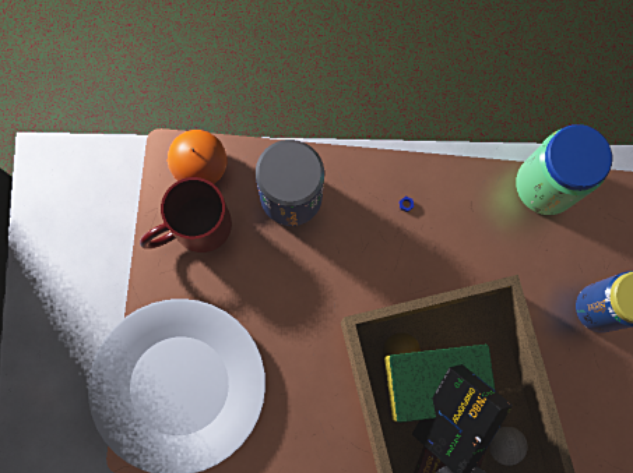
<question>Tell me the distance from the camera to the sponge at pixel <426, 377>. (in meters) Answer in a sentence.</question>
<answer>It's roughly 0.820 meters from the lens.</answer>
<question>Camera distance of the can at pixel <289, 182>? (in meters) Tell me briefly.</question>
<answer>Around 0.831 meters.</answer>
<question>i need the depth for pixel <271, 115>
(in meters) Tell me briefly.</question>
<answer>Depth: 1.608 meters.</answer>
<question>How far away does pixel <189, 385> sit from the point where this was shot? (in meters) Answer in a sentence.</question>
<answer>Pixel <189, 385> sits about 0.892 meters away.</answer>
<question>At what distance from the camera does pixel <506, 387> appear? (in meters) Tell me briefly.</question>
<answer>Roughly 0.898 meters from the viewpoint.</answer>
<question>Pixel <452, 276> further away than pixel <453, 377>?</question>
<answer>yep</answer>
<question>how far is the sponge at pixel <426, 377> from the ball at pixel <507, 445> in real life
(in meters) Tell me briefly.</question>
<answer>About 0.126 meters, straight-line.</answer>
